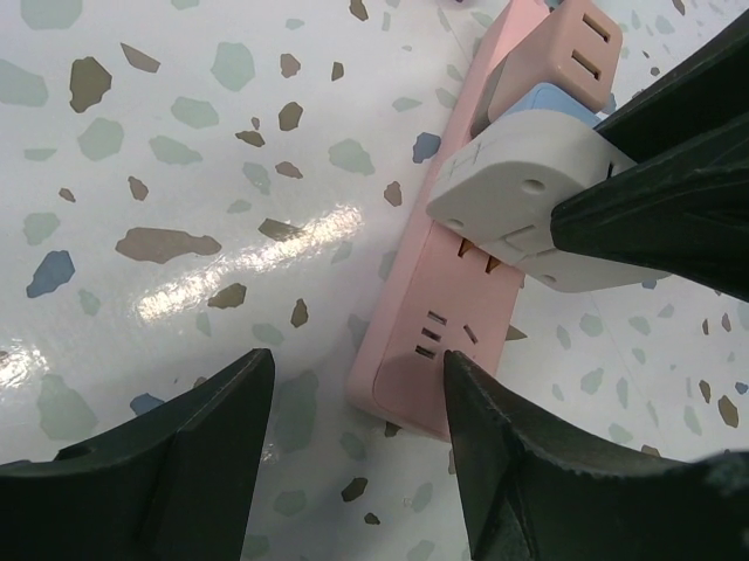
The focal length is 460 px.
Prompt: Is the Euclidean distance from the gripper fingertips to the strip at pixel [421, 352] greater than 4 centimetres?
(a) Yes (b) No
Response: (b)

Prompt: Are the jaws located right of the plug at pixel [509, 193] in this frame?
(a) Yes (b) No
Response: (b)

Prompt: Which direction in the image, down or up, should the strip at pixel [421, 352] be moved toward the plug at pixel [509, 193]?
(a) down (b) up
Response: (b)

